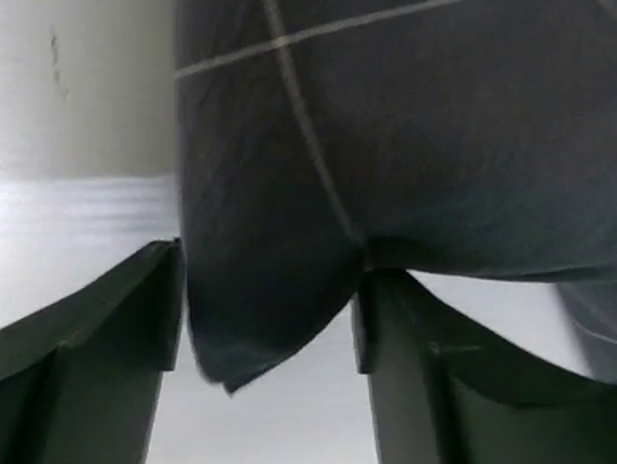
Estimate depth: the spot at column 21, row 175. Measure in centimeters. Answer in JSON.
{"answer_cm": 15.1}
Is the spot at column 240, row 5 in excess of 11 centimeters from the lens? Answer in JSON.
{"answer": true}
When you look at this picture and think about how far things are from the camera, which would you say is nearer, the spot at column 584, row 304 or the spot at column 488, row 53? Answer in JSON.
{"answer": "spot at column 488, row 53"}
What distance separates the spot at column 90, row 263 from the camera? Measure in centimeters. Answer in JSON.
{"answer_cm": 17.0}
